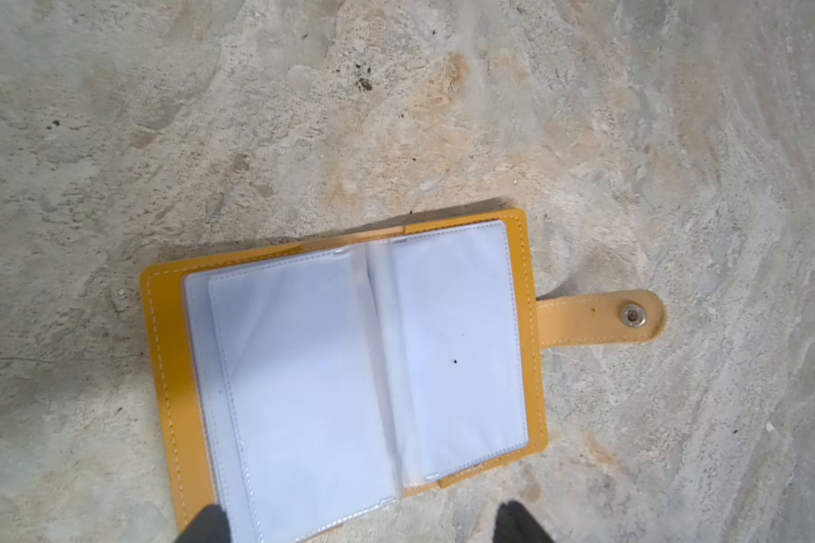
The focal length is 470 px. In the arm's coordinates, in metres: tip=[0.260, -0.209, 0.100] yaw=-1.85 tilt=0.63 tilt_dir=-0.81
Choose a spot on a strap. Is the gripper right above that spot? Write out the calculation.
Strap: at (583, 319)
Going straight down, the gripper lands at: (288, 415)
Error right in the picture ≈ 0.130 m
Error up in the picture ≈ 0.029 m
Picture right, in the arm's axes = (cos(yaw), sin(yaw)) = (cos(-1.85), sin(-1.85)) = (-0.276, -0.961)
Picture up, in the arm's axes = (-sin(yaw), cos(yaw)) = (0.961, -0.276)
Move = error right × picture right + error up × picture up = 0.130 × (-0.276, -0.961) + 0.029 × (0.961, -0.276) = (-0.008, -0.133) m
Target = tip + move = (0.260, -0.209) + (-0.008, -0.133) = (0.252, -0.342) m
Length of the move = √((-0.008)² + (-0.133)²) = 0.133 m
Lined up (within 0.02 m)? 0.133 ≥ 0.02, so no
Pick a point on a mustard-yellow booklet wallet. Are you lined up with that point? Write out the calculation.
Mustard-yellow booklet wallet: at (349, 378)
Going straight down, the gripper lands at: (288, 415)
Error right in the picture ≈ 0.023 m
Error up in the picture ≈ 0.011 m
Picture right, in the arm's axes = (cos(yaw), sin(yaw)) = (cos(-1.85), sin(-1.85)) = (-0.276, -0.961)
Picture up, in the arm's axes = (-sin(yaw), cos(yaw)) = (0.961, -0.276)
Move = error right × picture right + error up × picture up = 0.023 × (-0.276, -0.961) + 0.011 × (0.961, -0.276) = (0.004, -0.025) m
Target = tip + move = (0.260, -0.209) + (0.004, -0.025) = (0.264, -0.234) m
Length of the move = √(0.004² + (-0.025)²) = 0.025 m
Lined up (within 0.02 m)? 0.025 ≥ 0.02, so no
